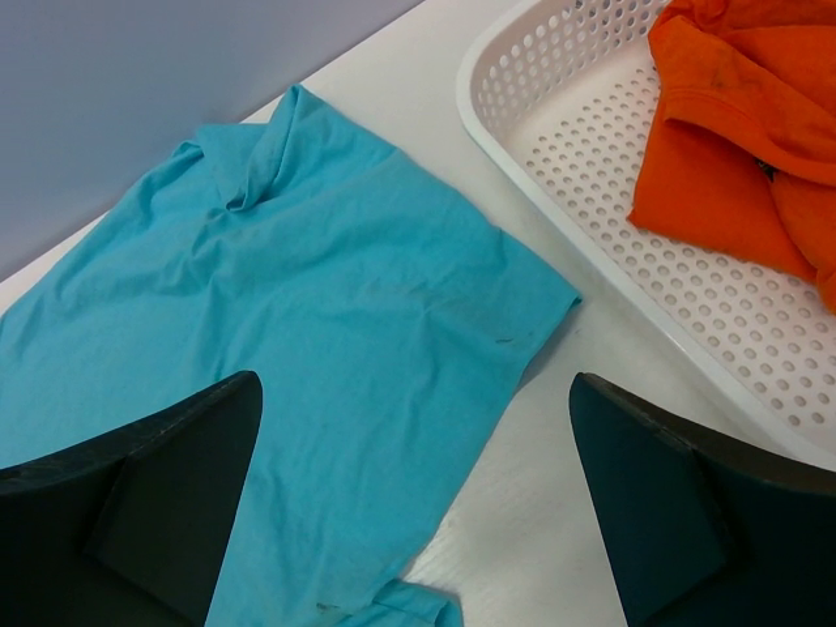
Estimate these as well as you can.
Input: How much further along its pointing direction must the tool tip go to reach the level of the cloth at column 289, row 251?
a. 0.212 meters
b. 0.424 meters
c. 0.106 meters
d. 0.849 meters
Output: a
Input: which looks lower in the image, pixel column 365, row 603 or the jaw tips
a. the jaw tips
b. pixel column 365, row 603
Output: b
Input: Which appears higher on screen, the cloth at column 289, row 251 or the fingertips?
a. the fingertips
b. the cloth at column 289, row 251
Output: b
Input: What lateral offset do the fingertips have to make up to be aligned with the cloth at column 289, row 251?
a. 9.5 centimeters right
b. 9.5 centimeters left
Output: b
